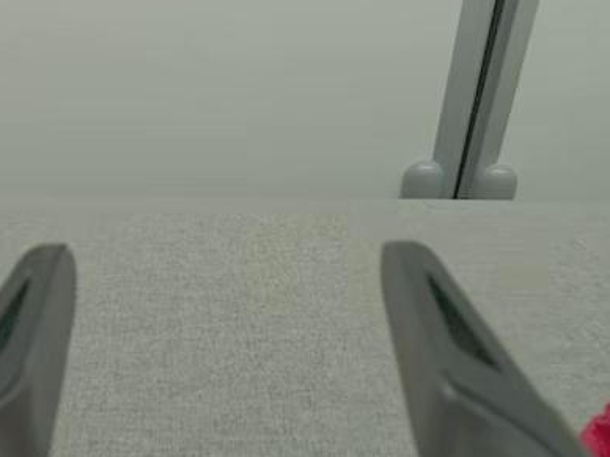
Question: Report the depth value at point (544, 74). No need to be exact. Write numbers in words.
Answer: Seventy-four centimetres

Question: how far away is point (202, 305) from the camera in this shot
No need to be exact. Write numbers in words.
Answer: Thirty-two centimetres

Question: Camera distance of point (444, 350)? No need to be exact. Write numbers in words.
Answer: Nine centimetres

Question: Now find how far point (173, 157) is from point (22, 382). No need to be exact. Write numbers in words.
Answer: Sixty-seven centimetres

Question: distance from camera to point (282, 264)? No need to be exact. Write numbers in words.
Answer: Thirty-five centimetres

Question: Distance from camera to point (173, 157) minus distance to point (428, 404): what is it? No need to be exact. Write numbers in words.
Answer: Sixty-five centimetres

